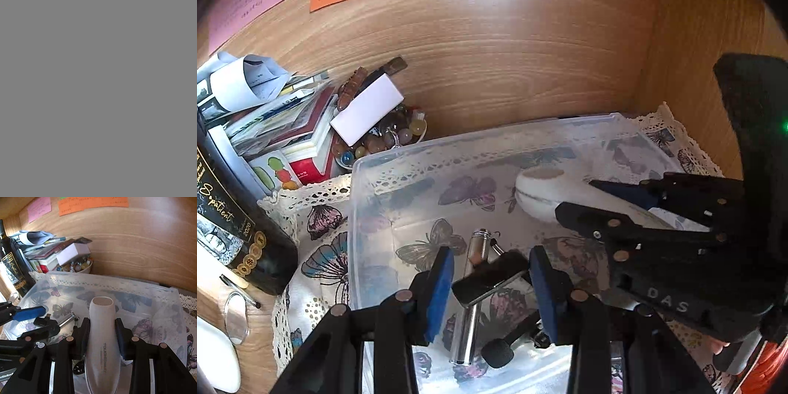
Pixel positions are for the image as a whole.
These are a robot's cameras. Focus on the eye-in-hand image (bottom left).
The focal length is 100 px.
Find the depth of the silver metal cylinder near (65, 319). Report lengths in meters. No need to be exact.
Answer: 0.17 meters
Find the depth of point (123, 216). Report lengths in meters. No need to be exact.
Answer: 0.17 meters
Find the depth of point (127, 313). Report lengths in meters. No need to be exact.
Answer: 0.18 meters
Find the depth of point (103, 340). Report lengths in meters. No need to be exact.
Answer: 0.09 meters
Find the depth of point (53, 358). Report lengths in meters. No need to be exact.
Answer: 0.06 meters
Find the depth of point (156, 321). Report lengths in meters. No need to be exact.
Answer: 0.16 meters
